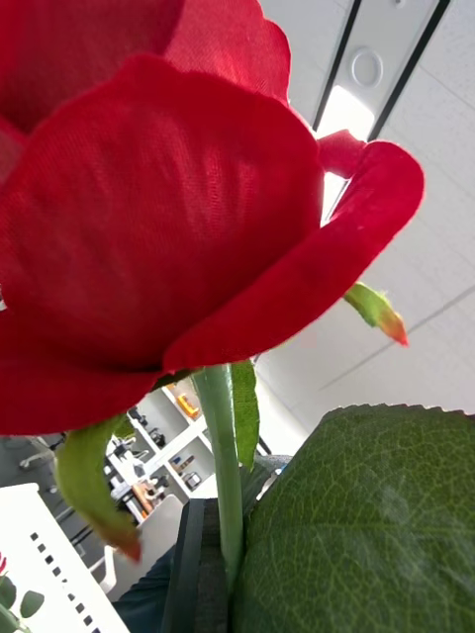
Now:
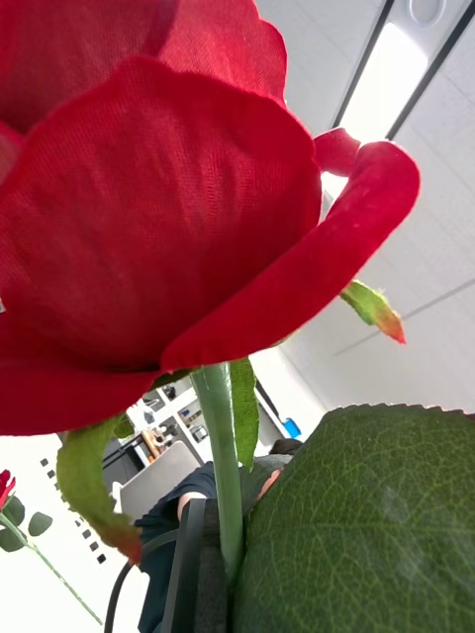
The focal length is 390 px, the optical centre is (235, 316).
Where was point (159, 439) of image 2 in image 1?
[151, 492]
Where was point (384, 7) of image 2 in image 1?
[331, 71]
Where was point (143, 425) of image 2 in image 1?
[134, 479]
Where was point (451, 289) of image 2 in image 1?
[423, 317]
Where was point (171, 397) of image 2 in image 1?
[161, 445]
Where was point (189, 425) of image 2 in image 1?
[181, 473]
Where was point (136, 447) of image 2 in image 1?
[127, 502]
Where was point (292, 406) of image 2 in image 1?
[284, 444]
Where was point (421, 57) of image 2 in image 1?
[368, 113]
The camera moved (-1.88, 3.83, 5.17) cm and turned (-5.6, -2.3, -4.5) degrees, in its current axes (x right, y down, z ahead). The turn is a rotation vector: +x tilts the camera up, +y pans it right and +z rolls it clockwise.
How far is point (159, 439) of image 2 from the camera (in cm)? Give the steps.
Same point in image 1: (151, 492)
Lens distortion: small
Corrected for the turn = (151, 492) rotated by (5.6, 2.3, 4.5) degrees = (159, 441)
Disparity in y = 441 - 439 = 2 px, too small to triangulate
Depth by eye ≈ 288.7 cm
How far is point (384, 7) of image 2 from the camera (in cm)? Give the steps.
Same point in image 1: (331, 71)
Lens distortion: too large to triangulate
Depth by eye ≈ 182.4 cm
